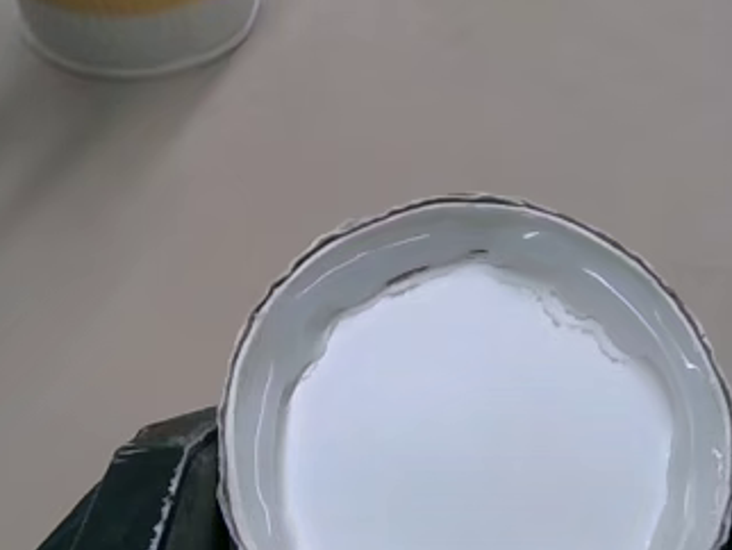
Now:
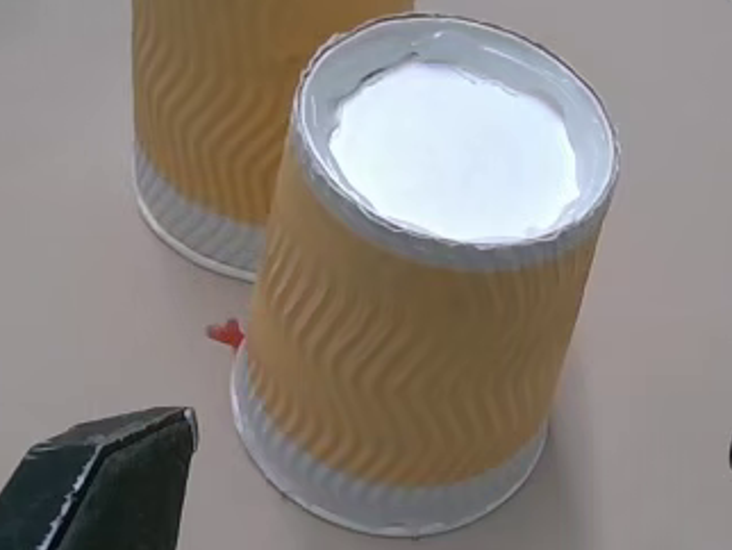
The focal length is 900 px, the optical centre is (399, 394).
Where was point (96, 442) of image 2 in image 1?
on the gripper
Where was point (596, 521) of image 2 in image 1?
out of view
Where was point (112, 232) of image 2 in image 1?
hidden
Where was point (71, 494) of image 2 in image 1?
on the gripper
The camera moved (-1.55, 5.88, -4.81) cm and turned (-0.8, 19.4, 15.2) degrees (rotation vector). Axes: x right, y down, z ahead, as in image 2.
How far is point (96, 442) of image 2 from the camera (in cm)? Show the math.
Match in image 1: it moves with the camera, so can't triangulate
Depth by eye ≈ 7.9 cm
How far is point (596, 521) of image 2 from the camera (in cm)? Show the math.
Match in image 1: out of view, so can't triangulate
Depth by eye ≈ 20.8 cm
